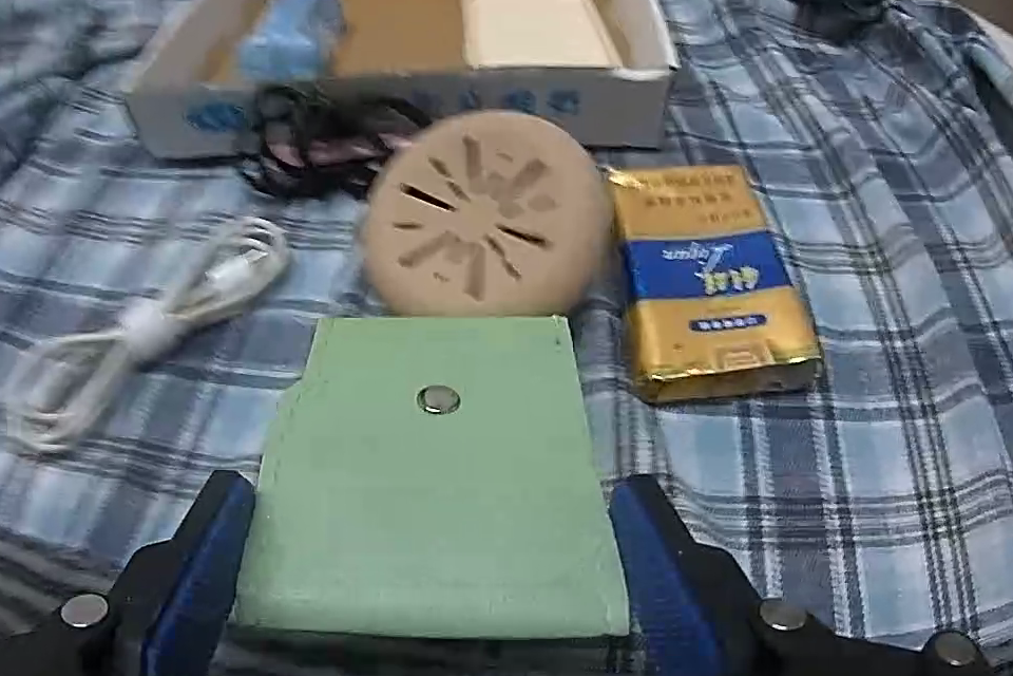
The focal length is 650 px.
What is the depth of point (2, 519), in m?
0.180
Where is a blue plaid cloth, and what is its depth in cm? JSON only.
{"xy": [982, 278], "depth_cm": 19.3}
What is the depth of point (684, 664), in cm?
7.4
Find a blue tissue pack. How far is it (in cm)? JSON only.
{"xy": [290, 44], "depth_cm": 29.4}
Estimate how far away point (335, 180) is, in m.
0.259
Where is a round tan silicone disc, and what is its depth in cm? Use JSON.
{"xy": [490, 216], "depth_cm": 20.1}
